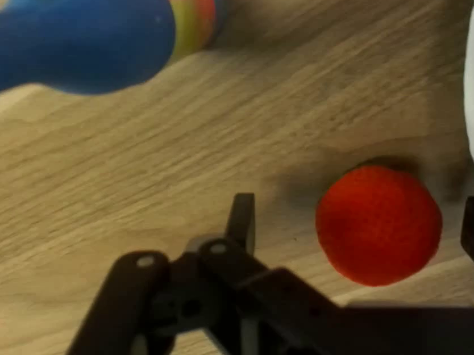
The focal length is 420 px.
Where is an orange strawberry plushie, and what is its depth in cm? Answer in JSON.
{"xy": [378, 212], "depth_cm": 13.7}
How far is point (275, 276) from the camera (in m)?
0.097
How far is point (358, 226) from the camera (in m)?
0.139
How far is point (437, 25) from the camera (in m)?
0.146
